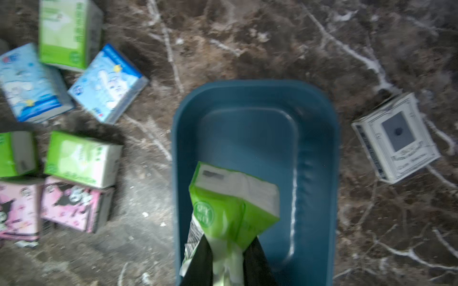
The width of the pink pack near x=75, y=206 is 2.1 in.
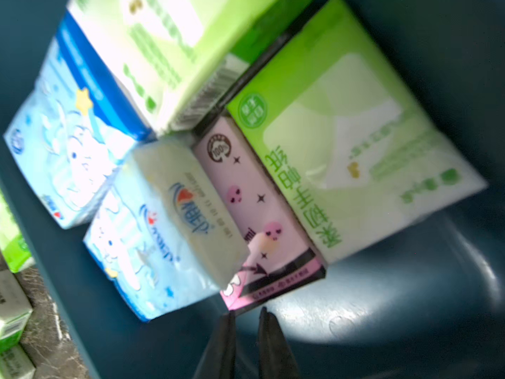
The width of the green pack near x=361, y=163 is 2.6 in.
